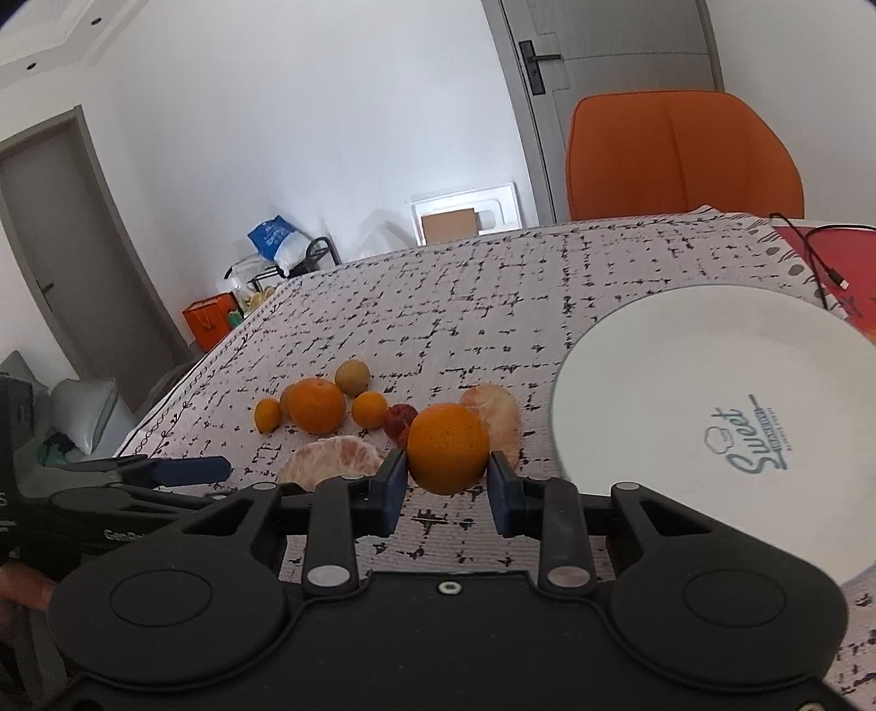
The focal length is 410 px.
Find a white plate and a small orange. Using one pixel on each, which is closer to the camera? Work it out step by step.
White plate: pixel (679, 396), depth ~ 20.5 cm
Small orange: pixel (369, 408), depth ~ 26.2 cm
Depths: 20.5 < 26.2
Answer: white plate
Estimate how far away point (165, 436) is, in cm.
33.6
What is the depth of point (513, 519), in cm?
9.3
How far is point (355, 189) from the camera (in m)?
1.754
